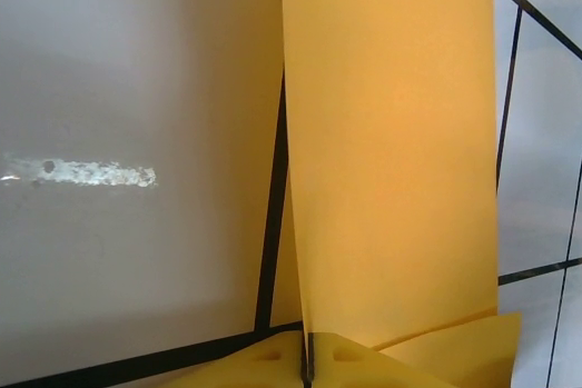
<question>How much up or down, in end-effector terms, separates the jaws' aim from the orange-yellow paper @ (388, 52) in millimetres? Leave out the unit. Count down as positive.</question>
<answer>-56</answer>
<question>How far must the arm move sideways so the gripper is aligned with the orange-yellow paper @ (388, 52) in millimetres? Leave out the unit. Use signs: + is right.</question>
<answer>18</answer>
